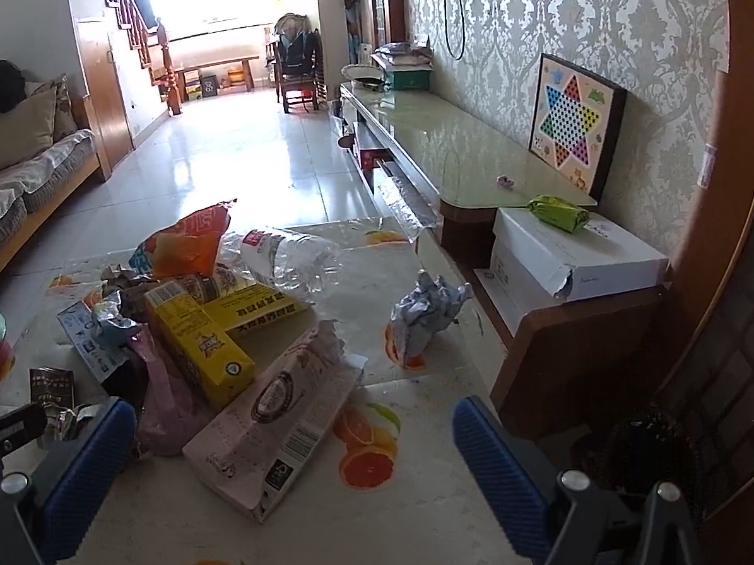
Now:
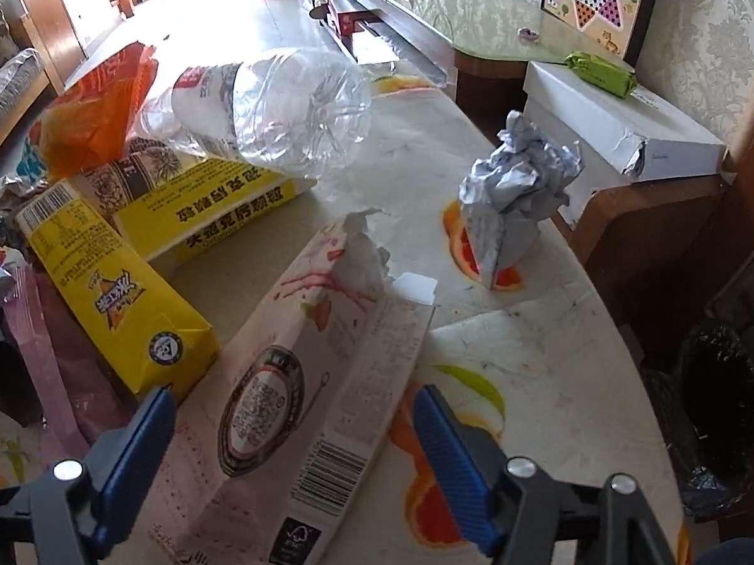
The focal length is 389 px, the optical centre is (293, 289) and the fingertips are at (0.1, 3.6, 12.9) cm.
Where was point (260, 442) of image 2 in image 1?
[271, 409]
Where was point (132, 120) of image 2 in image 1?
[216, 254]
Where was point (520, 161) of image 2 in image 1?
[422, 297]
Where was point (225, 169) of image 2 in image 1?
[264, 291]
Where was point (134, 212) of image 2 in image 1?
[213, 306]
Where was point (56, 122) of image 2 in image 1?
[169, 244]
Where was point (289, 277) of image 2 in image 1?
[292, 346]
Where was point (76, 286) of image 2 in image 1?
[187, 337]
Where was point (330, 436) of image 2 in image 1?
[303, 422]
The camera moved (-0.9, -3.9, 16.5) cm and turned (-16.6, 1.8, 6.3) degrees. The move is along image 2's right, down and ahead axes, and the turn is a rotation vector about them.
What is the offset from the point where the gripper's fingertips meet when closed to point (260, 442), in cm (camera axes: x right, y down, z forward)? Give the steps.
Same point in image 1: (271, 409)
Lens distortion: small
With the camera's turn undone = (271, 409) rotated by (16.6, -1.8, -6.3) degrees = (267, 295)
Shift in y = 295 - 442 = -147 px
Pixels from centre = 295 - 289 = 6 px
Depth = (focal length * move down - pixels from centre * move ahead) / shift = (389 * (-3.9) - 6 * 16.5) / (-147) = (-1517.1 - 99) / (-147) = -1616.1 / (-147) = 11.0 cm
Right of the camera: about -1.0 cm
Down from the camera: about 4.6 cm
Offset = (right, down, depth) - fingertips = (-1.0, 4.6, 11.0) - (0.1, 3.6, 12.9) = (-1.1, 1.0, -1.9) cm
Between the fingers? yes
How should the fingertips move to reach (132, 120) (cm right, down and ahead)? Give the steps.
Same point in image 1: (216, 254)
Lens distortion: too large to triangulate
Estimated depth: about 17.4 cm
Right of the camera: about -8.3 cm
Down from the camera: about -8.7 cm
Offset = (right, down, depth) - fingertips = (-8.3, -8.7, 17.4) - (0.1, 3.6, 12.9) = (-8.4, -12.3, 4.5) cm
Between the fingers? no
